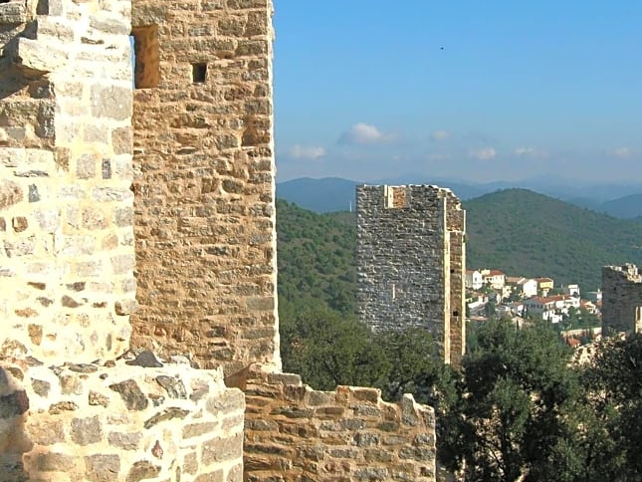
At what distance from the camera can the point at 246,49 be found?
6.78 m

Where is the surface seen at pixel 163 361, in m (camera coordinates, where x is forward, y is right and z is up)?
(4.46, -0.82, -0.62)

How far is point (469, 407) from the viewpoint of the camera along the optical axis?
2093 cm

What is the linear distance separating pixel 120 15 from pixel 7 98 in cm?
86

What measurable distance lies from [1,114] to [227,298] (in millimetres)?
2851

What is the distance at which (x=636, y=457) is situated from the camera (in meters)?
14.4

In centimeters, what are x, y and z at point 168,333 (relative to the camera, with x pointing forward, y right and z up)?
(700, -125, -75)

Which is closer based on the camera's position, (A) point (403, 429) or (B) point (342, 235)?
(A) point (403, 429)

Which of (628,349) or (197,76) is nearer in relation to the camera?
(197,76)

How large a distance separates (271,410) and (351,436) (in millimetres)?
684

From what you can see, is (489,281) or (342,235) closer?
(342,235)

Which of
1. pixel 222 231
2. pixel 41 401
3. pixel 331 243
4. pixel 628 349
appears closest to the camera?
pixel 41 401

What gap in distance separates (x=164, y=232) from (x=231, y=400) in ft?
9.56

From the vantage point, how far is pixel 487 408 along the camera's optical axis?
20.2m

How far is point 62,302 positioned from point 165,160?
274 cm

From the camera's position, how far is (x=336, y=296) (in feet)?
151

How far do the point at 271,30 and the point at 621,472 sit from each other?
12346 millimetres

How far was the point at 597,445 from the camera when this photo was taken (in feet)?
61.1

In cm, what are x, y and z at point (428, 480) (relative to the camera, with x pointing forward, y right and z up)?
(688, 86, -191)

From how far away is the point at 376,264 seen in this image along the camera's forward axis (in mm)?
28576

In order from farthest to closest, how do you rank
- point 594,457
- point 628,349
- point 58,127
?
point 594,457 > point 628,349 > point 58,127

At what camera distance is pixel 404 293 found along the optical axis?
92.7 feet

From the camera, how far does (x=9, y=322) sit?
3.97 m
